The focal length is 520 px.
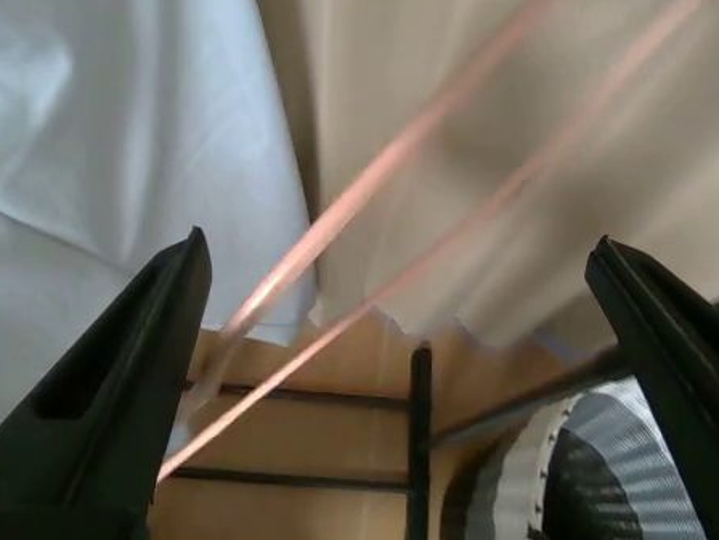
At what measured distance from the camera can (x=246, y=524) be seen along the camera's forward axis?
93.5 cm

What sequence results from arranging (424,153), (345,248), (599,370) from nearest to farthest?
(599,370) < (424,153) < (345,248)

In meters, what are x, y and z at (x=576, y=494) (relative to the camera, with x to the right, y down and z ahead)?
(0.414, 0.426, 0.964)

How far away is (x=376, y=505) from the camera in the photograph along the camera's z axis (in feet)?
3.197

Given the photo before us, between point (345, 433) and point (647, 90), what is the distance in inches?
30.59

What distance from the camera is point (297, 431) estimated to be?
0.998 m

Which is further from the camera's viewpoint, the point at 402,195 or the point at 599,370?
the point at 402,195

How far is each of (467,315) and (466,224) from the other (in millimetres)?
358

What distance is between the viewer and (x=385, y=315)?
3.604ft

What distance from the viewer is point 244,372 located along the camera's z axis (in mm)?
1021

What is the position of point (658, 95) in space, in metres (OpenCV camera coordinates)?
(0.283, -0.165, 0.484)

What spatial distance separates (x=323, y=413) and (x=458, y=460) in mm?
281

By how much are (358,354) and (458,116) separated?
2.065ft

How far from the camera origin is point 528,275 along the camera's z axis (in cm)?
86.5

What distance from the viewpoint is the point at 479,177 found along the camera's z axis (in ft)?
2.110

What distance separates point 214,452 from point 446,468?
44.9 centimetres

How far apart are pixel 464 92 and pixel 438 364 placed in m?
0.688

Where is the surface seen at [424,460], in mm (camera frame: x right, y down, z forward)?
(127, 370, 995)

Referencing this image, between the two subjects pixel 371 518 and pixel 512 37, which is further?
pixel 371 518

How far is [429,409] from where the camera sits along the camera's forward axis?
3.403 ft

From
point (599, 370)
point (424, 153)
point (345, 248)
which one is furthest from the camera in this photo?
point (345, 248)

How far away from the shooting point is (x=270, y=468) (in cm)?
97.1

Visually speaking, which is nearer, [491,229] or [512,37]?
[512,37]
